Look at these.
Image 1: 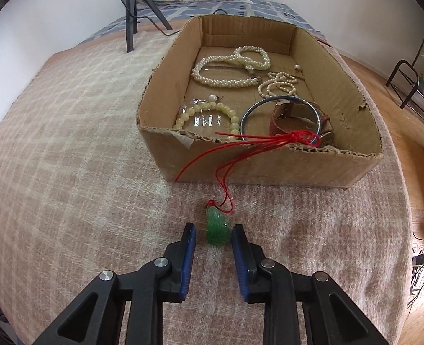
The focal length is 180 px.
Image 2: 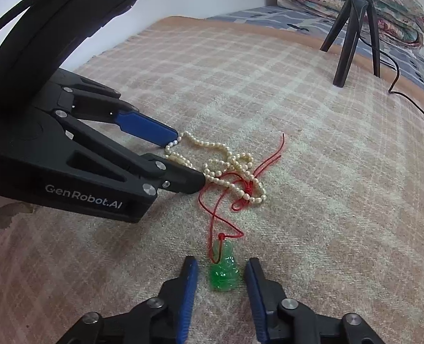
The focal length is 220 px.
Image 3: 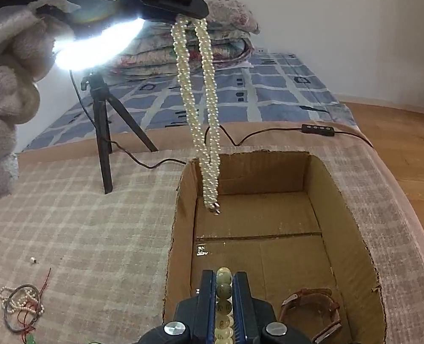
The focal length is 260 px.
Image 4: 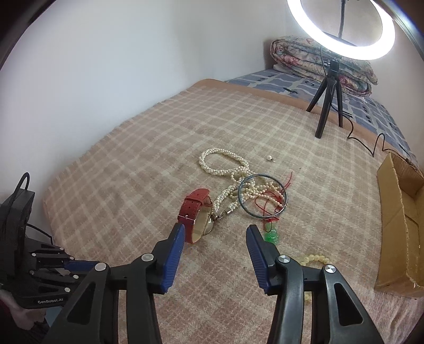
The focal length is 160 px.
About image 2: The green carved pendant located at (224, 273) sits 11.0 cm from the camera.
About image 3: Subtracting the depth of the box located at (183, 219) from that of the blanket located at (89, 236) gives 5.8 cm.
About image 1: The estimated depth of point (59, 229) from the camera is 12.2 cm.
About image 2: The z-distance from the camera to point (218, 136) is 18.1 cm.
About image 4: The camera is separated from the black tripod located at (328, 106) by 27.7 cm.
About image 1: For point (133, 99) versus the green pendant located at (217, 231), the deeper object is point (133, 99).
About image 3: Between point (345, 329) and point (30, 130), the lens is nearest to point (345, 329).
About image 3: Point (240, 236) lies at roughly 29.7 cm from the camera.
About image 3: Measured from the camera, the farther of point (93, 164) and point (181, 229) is point (93, 164).
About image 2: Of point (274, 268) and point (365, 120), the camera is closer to point (274, 268).
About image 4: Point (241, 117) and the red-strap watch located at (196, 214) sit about 29.3 cm from each other.
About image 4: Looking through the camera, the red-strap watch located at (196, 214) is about 15.8 cm away.
